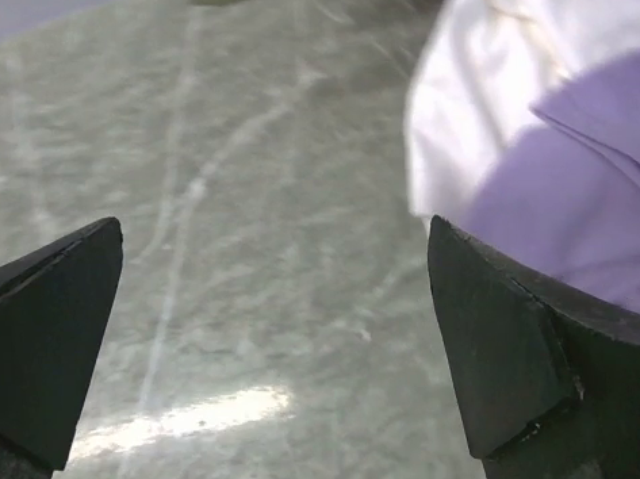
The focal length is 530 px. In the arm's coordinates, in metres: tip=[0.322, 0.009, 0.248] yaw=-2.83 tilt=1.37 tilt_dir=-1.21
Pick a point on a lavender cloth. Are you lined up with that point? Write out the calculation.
Lavender cloth: at (597, 202)
Where the gripper would land if lowered vertically: (383, 358)
Gap right in the picture: about 0.121 m
Gap up in the picture: about 0.050 m
Picture right, in the arm's axes = (cos(yaw), sin(yaw)) = (cos(-2.83), sin(-2.83)) = (-0.952, -0.307)
Picture up, in the arm's axes = (-sin(yaw), cos(yaw)) = (0.307, -0.952)
Move = gap right * picture right + gap up * picture up = 0.121 * (-0.952, -0.307) + 0.050 * (0.307, -0.952) = (-0.100, -0.085) m
Target = tip + move = (0.322, 0.009) + (-0.100, -0.085) = (0.222, -0.076) m
Length of the move = sqrt((-0.100)^2 + (-0.085)^2) = 0.131 m
Lined up (within 0.02 m)? 0.131 >= 0.02, so no
